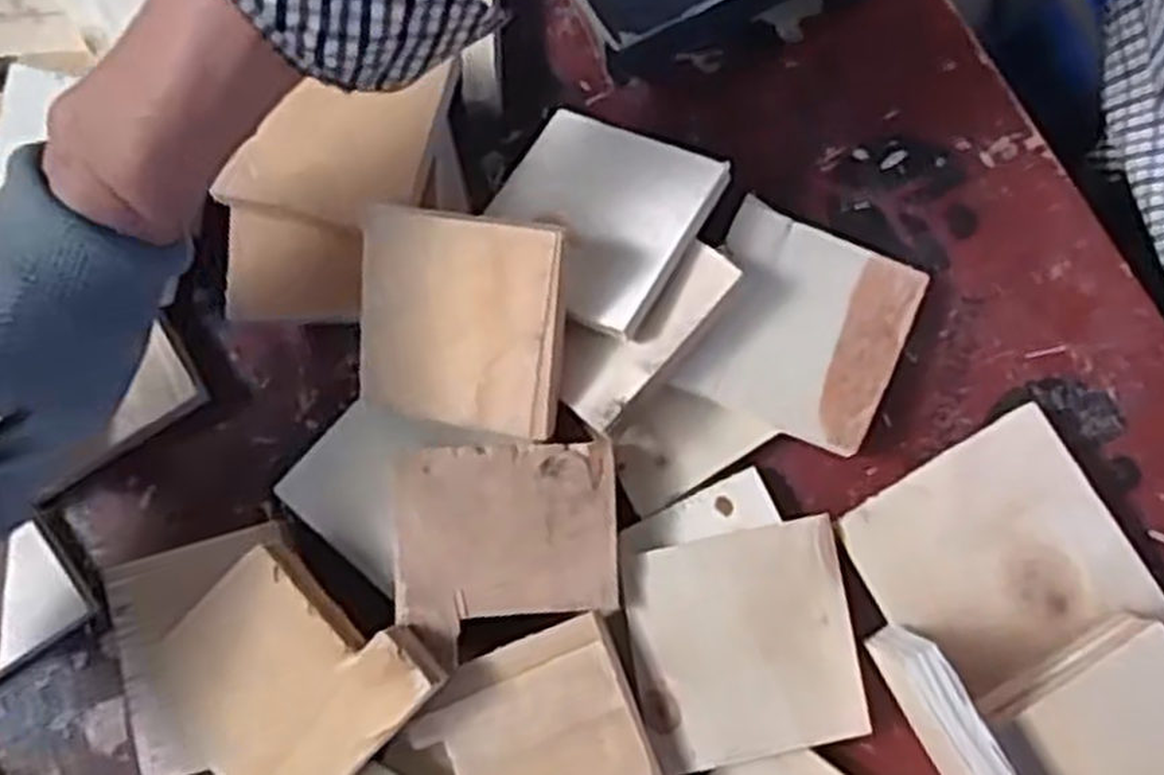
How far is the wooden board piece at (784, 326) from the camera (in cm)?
46.5
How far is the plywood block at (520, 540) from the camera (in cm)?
43.8
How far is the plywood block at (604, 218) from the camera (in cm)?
46.4
